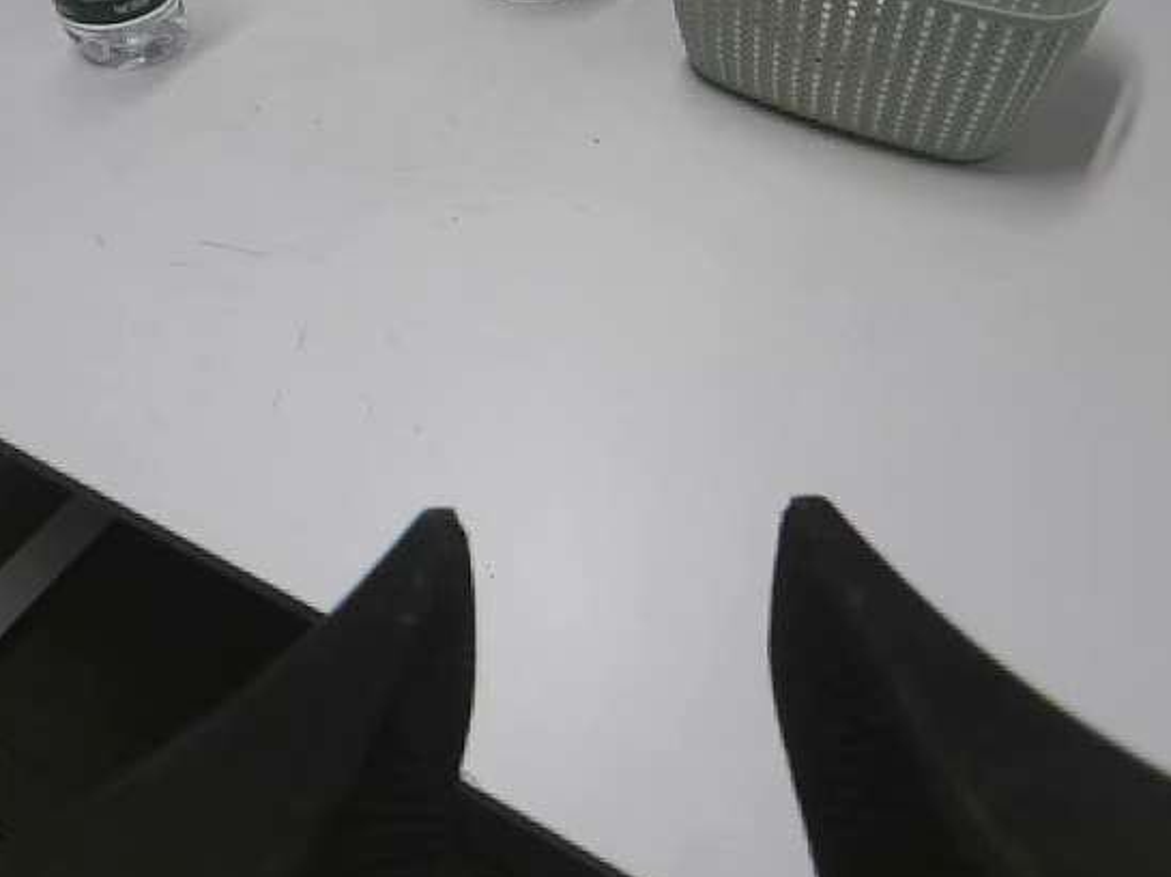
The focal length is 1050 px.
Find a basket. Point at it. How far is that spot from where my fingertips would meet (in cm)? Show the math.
Where the fingertips would meet: at (629, 589), depth: about 12.1 cm
Basket: at (903, 1), depth: about 45.5 cm
Ahead = object depth - fingertip depth = 45.5 - 12.1 = 33.4 cm
Right of the fingertips: about 11.5 cm
Down from the fingertips: about -18.3 cm
Distance = sqrt(ahead^2 + right^2 + down^2) = sqrt(33.4^2 + 11.5^2 + (-18.3)^2) = 39.8 cm
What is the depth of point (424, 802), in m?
0.095
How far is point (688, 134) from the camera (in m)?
0.527
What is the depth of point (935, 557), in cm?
38.0
